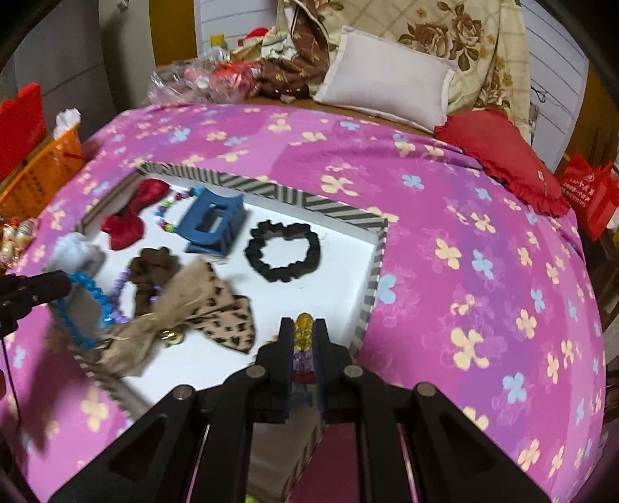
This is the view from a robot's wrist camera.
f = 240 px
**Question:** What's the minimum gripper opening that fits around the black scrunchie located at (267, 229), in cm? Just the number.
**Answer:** 6.6

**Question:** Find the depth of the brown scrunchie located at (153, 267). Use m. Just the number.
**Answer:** 0.174

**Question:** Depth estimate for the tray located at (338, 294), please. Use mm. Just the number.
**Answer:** 190

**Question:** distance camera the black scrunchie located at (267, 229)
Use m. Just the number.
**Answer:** 0.210

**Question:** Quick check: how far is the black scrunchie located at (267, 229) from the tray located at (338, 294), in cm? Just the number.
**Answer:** 8.5

